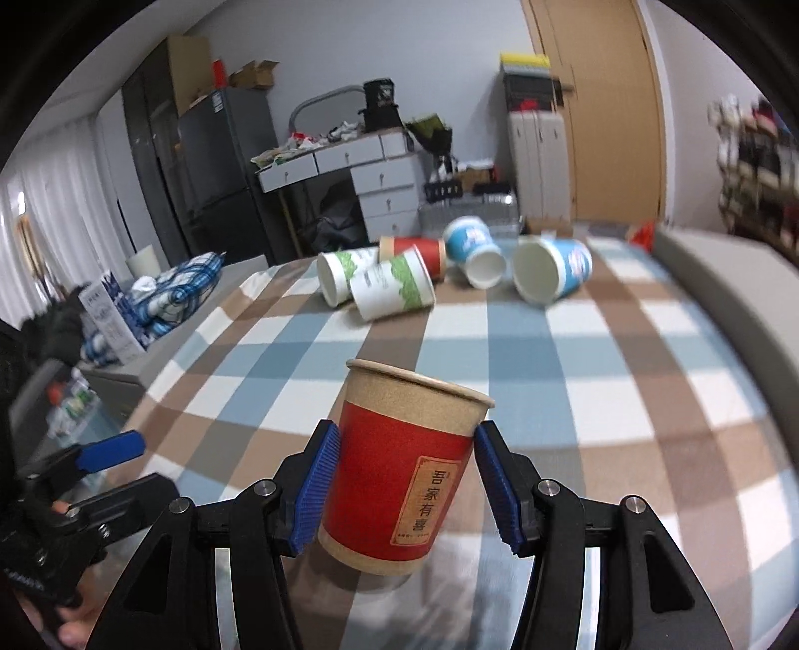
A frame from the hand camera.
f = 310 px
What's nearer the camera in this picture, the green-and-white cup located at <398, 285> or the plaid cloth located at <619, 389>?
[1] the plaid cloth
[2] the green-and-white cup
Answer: [1]
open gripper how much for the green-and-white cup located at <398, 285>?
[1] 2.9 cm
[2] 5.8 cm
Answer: [2]
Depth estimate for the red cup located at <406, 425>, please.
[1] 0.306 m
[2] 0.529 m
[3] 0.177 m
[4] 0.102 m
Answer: [4]
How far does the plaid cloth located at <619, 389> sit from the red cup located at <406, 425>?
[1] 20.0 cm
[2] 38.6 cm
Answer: [1]
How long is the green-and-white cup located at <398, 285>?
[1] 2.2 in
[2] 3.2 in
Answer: [2]
